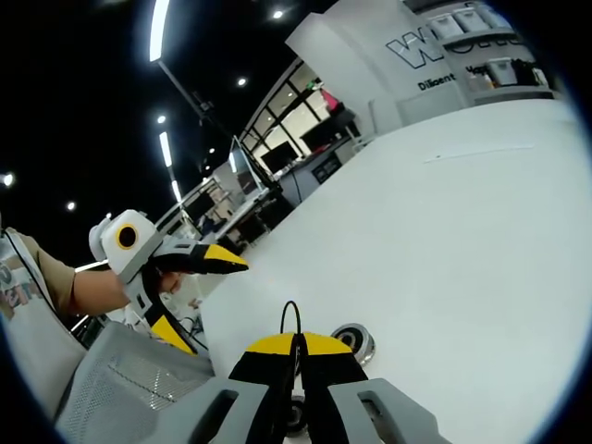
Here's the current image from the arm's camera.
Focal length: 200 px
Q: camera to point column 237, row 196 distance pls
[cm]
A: approx. 391.0 cm
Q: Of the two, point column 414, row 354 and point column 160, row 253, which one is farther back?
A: point column 160, row 253
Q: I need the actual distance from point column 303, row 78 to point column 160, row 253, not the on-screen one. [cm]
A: approx. 335.7 cm
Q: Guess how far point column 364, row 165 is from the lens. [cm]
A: approx. 63.7 cm
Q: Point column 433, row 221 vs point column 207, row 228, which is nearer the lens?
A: point column 433, row 221
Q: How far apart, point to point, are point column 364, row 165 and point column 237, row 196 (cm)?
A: approx. 364.8 cm
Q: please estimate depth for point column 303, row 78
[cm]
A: approx. 238.3 cm
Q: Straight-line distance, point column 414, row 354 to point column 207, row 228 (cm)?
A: approx. 338.2 cm
